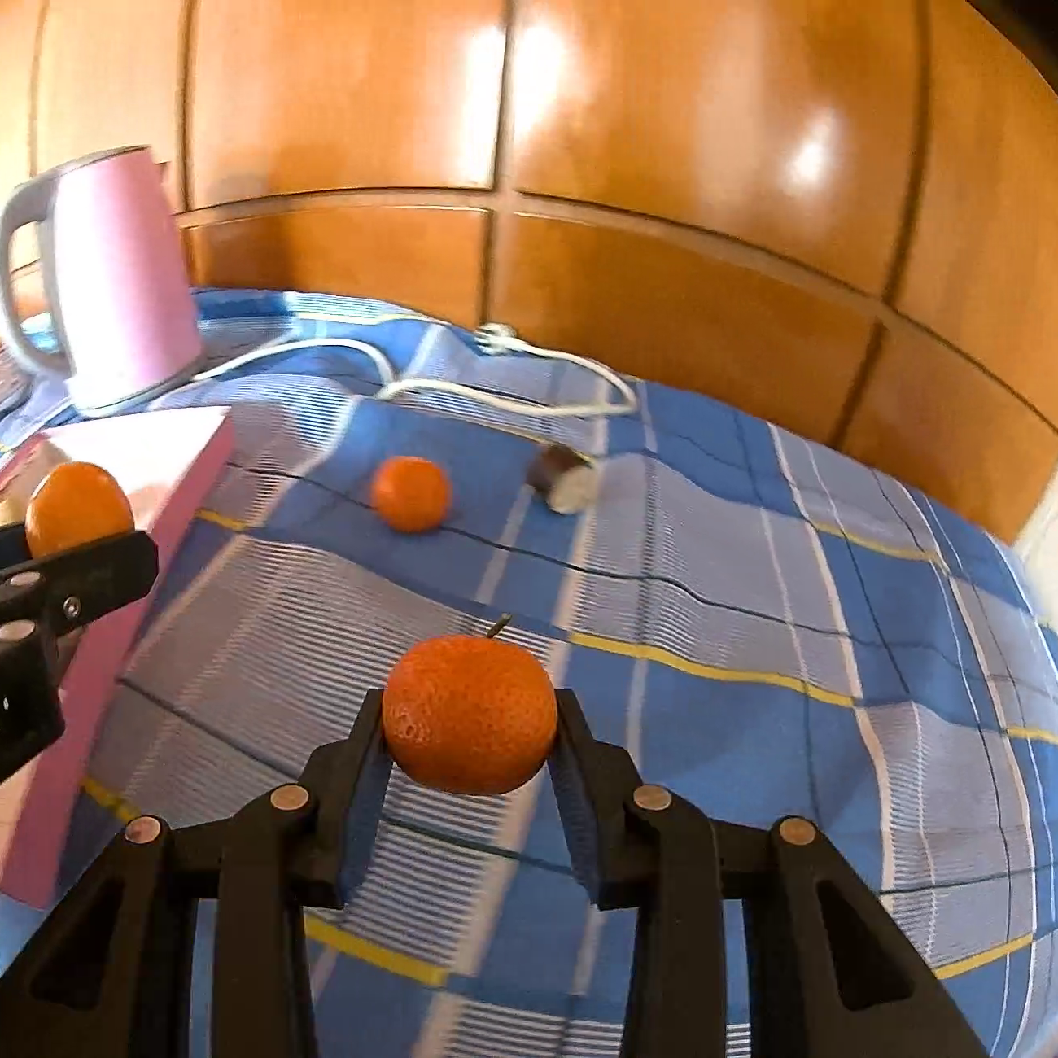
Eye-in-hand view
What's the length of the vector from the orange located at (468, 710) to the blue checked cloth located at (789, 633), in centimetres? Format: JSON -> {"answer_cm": 22.3}
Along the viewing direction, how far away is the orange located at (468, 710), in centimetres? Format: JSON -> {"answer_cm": 9.4}
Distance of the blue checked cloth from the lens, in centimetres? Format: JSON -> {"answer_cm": 23.2}
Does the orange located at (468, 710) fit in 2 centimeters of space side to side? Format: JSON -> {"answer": false}
